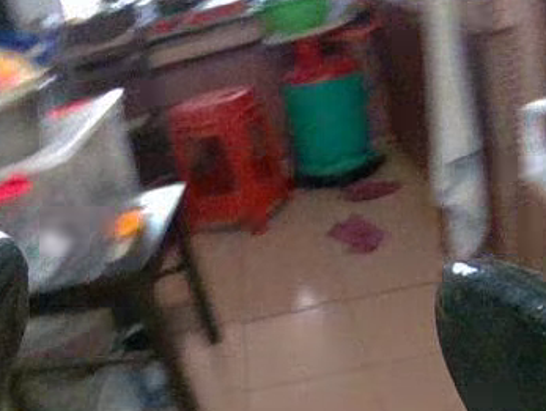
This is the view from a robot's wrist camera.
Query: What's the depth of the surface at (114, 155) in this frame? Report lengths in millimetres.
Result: 1223 millimetres
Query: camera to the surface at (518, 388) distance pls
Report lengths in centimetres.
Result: 8.4 centimetres
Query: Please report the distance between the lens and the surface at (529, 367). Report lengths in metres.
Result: 0.081 metres
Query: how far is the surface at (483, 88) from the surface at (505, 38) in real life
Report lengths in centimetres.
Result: 14.4 centimetres
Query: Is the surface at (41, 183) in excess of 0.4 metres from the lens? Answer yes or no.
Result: Yes
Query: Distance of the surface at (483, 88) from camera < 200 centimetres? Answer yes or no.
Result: Yes
